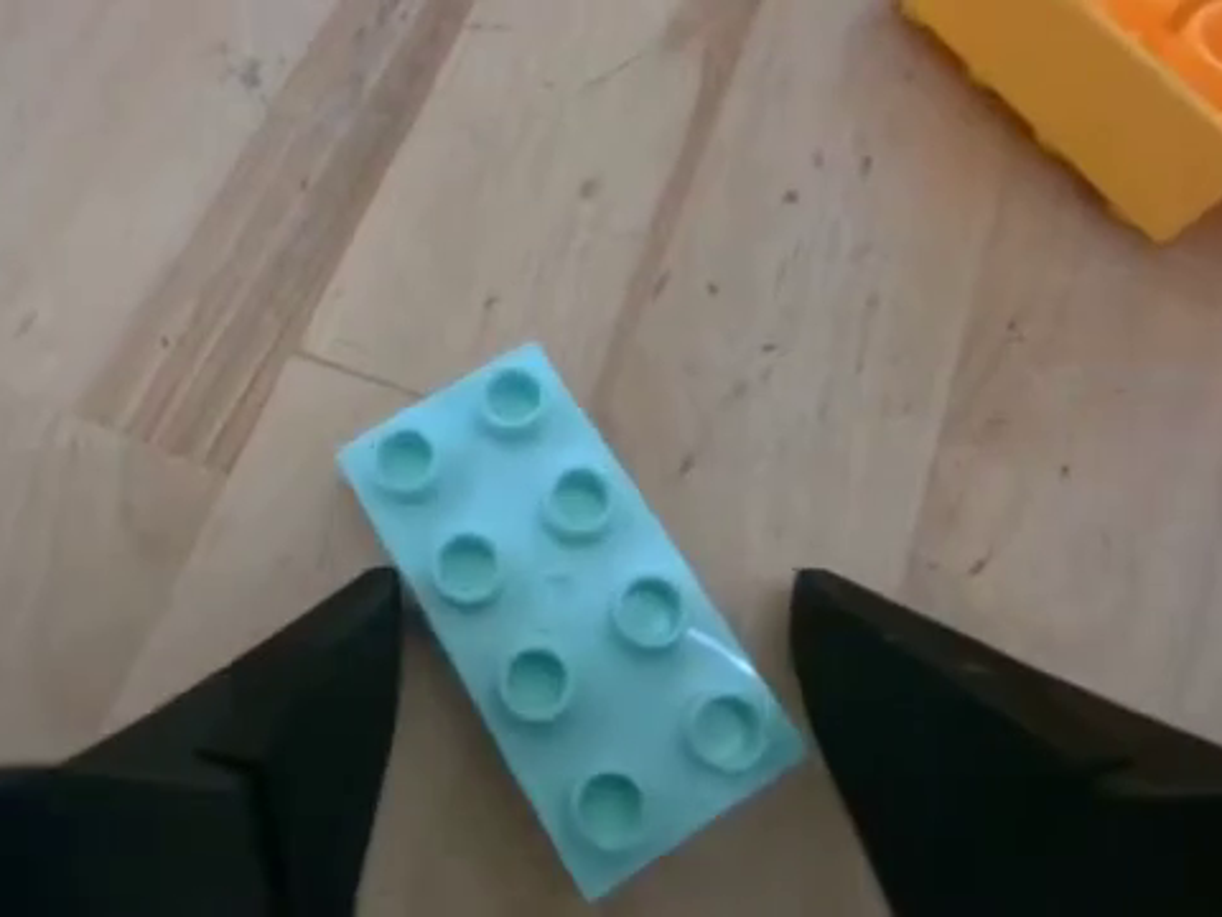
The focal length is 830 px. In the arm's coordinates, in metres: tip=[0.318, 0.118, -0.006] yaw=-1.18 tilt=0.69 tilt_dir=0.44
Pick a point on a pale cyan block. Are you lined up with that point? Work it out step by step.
Pale cyan block: pixel (563, 612)
Going straight down, the gripper lands at: (603, 601)
Gap right in the picture ≈ -0.006 m
Gap up in the picture ≈ -0.003 m
Picture right, in the arm's axes = (cos(yaw), sin(yaw)) = (cos(-1.18), sin(-1.18)) = (0.381, -0.925)
Picture up, in the arm's axes = (-sin(yaw), cos(yaw)) = (0.925, 0.381)
Move = gap right × picture right + gap up × picture up = -0.006 × (0.381, -0.925) + (-0.003) × (0.925, 0.381) = (-0.005, 0.004) m
Target = tip + move = (0.318, 0.118) + (-0.005, 0.004) = (0.313, 0.122) m
Distance to move = √((-0.005)² + 0.004²) = 0.006 m
Lined up (within 0.02 m)? 0.006 < 0.02, so yes
